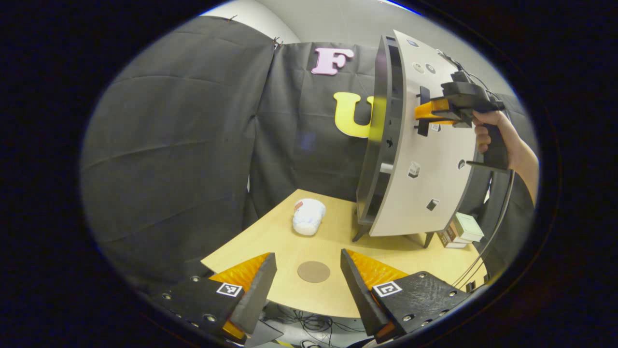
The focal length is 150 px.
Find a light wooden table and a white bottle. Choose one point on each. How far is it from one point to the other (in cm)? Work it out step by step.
Light wooden table: at (285, 237), depth ≈ 55.7 cm
White bottle: at (309, 216), depth ≈ 59.0 cm
Offset in the image plane ≈ 12.8 cm
Depth offset = 59.0 − 55.7 = 3.3 cm
Straight-line distance = √(offset in the image plane² + depth offset²) = √(12.8² + 3.3²) = 13.2 cm
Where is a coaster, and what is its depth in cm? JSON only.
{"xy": [314, 271], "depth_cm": 39.4}
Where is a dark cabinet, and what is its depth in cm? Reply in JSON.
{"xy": [381, 144], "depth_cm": 42.3}
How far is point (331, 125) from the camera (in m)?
0.882
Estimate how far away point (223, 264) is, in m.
0.352
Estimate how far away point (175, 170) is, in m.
0.555
